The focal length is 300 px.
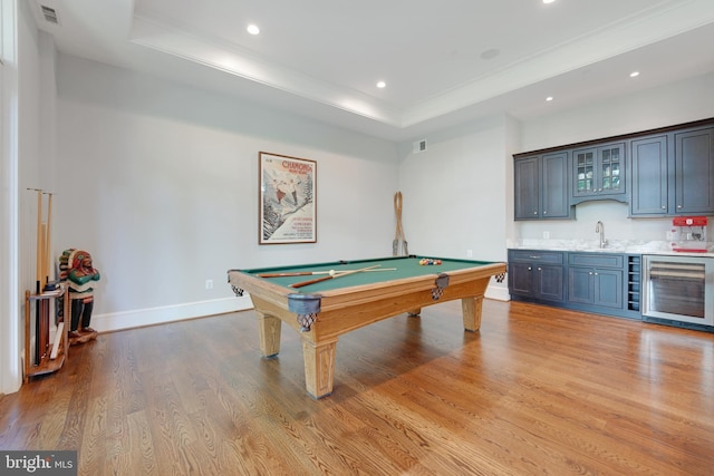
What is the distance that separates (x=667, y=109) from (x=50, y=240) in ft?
24.0

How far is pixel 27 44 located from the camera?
8.08 feet

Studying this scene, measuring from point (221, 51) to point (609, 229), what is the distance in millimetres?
5688

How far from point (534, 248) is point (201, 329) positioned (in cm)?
482

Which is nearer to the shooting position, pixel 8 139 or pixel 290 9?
pixel 8 139

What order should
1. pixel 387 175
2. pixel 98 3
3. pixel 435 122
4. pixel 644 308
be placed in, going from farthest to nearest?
pixel 387 175, pixel 435 122, pixel 644 308, pixel 98 3

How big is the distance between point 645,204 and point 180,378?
5.54 meters

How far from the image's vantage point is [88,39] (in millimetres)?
2994

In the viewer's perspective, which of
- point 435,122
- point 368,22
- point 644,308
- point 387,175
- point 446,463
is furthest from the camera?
point 387,175

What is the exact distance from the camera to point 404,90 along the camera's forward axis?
4.77m

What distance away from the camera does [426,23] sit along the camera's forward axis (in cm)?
322

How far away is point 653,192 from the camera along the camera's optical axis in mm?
3873

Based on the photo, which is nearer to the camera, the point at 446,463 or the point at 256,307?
the point at 446,463

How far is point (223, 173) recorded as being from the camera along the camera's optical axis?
421 centimetres

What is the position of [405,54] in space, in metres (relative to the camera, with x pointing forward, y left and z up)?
(3.78, -0.60, 2.28)

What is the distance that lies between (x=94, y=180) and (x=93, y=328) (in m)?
1.62

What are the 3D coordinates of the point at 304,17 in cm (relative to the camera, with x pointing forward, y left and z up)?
(310, 54, 225)

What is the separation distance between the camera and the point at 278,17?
309 cm

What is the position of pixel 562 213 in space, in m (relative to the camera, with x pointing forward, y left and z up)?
(4.62, -3.12, 0.37)

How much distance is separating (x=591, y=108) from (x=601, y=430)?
475 centimetres

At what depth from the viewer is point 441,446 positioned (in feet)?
5.21

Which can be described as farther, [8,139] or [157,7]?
[157,7]

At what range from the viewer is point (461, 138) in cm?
545
